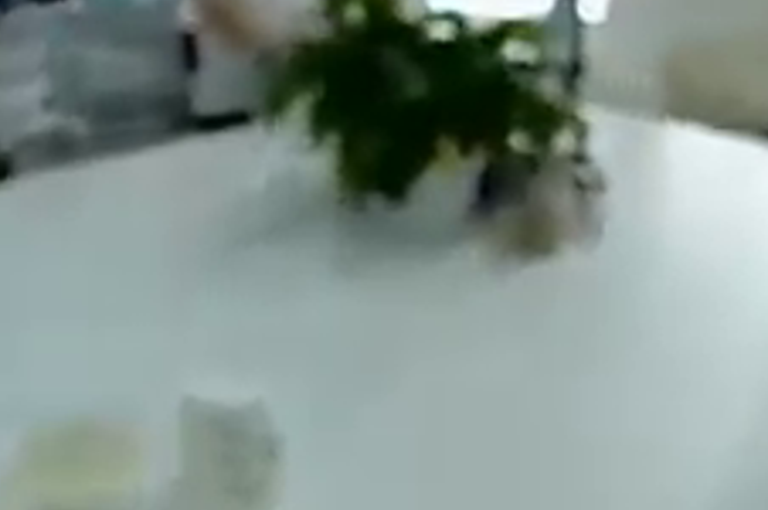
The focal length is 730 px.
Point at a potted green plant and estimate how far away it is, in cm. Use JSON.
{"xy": [409, 100], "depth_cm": 77.0}
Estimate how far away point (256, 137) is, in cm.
141.5
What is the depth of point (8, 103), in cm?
246.3
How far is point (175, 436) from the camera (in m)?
0.50
